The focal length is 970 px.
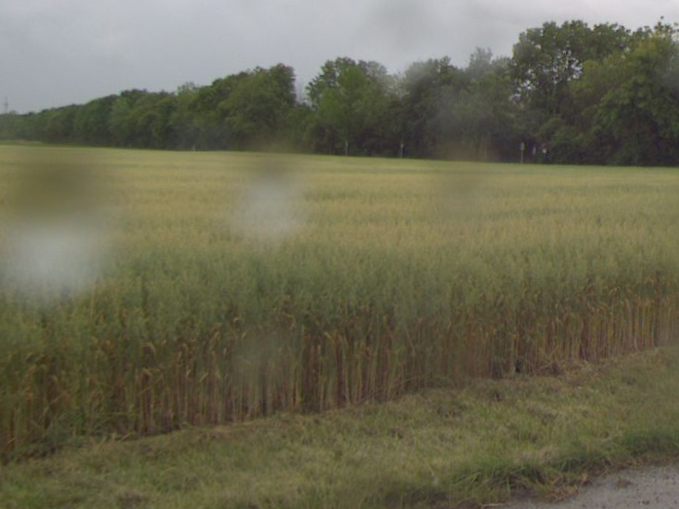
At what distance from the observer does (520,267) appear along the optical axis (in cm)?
812

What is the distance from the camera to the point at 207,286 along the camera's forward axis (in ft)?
22.5

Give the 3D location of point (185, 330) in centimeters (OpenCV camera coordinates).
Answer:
(-98, 47, 668)

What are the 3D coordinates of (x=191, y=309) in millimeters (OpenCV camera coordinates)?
(-982, 359, 6990)

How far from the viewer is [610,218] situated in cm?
1165

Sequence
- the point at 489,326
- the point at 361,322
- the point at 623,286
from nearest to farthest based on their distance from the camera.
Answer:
the point at 361,322, the point at 489,326, the point at 623,286

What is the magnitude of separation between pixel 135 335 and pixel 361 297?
5.72 ft

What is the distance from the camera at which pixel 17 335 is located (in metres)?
6.02

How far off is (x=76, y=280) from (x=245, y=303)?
112 cm

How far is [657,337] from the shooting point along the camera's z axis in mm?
9447

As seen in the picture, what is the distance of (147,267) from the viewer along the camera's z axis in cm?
754

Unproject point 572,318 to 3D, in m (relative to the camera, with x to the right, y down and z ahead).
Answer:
(2.08, 0.56, 8.47)

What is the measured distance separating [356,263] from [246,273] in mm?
1036

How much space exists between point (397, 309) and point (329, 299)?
20.5 inches

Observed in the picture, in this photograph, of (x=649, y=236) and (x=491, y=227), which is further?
(x=491, y=227)

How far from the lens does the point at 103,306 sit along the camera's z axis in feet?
21.8

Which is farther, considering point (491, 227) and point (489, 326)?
point (491, 227)

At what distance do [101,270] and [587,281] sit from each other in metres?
4.11

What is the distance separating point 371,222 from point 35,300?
5647 mm

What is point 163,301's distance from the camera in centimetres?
678

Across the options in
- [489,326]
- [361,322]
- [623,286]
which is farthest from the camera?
[623,286]

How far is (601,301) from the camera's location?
29.2ft

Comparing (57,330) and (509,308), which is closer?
(57,330)
